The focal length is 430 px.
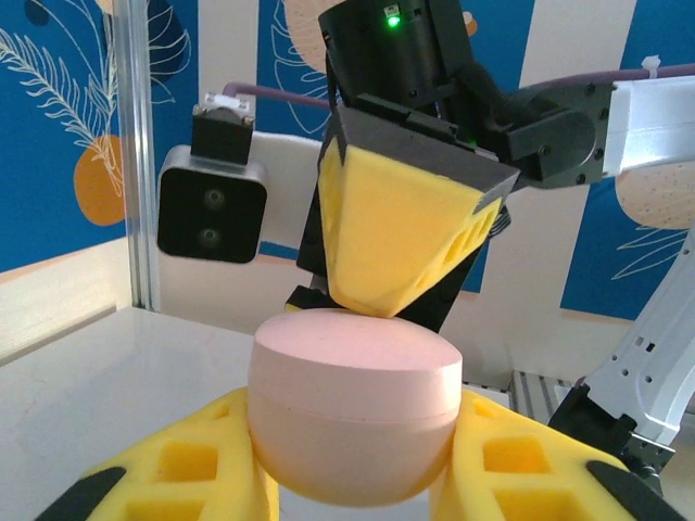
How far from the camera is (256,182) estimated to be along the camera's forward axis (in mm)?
165

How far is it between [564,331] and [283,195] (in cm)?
63.8

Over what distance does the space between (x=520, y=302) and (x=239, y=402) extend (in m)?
0.68

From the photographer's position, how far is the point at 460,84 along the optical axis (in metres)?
0.22

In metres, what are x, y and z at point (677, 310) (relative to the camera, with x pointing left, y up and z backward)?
(-0.267, -0.043, -0.344)

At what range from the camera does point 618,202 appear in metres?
0.61

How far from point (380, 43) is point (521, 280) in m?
0.56

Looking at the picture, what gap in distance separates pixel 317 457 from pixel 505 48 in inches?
26.51

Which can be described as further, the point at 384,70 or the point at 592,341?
the point at 592,341

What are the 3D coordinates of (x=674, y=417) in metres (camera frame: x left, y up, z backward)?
(-0.266, -0.130, -0.345)

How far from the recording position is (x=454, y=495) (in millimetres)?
61

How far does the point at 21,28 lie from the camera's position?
22.79 inches

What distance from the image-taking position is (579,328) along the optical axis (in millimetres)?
674

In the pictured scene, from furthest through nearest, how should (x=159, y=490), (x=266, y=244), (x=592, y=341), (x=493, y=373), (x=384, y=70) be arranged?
(x=266, y=244) → (x=493, y=373) → (x=592, y=341) → (x=384, y=70) → (x=159, y=490)

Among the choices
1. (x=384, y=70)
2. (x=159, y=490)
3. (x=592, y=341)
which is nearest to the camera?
(x=159, y=490)

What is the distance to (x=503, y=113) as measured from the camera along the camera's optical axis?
0.22 meters

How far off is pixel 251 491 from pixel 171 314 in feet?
2.98

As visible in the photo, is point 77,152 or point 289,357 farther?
point 77,152

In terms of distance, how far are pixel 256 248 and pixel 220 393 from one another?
47.2 centimetres

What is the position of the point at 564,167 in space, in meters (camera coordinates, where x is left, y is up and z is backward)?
(-0.113, 0.048, -0.223)

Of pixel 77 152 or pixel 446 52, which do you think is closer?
pixel 446 52

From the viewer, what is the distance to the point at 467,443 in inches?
2.68

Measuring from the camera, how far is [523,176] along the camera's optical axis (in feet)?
0.73
